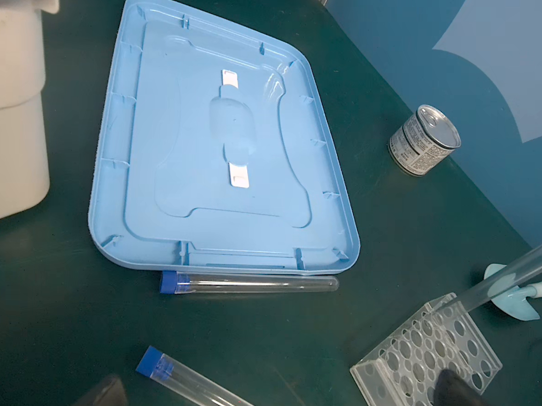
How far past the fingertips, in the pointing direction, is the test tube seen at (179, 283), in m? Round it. Around 0.12 m.
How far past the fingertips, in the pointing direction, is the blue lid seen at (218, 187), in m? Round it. Around 0.21 m.
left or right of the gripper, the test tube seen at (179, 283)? Left.
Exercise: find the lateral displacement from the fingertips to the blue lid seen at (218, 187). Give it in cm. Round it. Left 5 cm.
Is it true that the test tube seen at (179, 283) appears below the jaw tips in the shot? No.
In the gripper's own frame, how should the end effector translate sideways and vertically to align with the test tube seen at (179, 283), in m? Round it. Left 0.07 m, down 0.06 m.
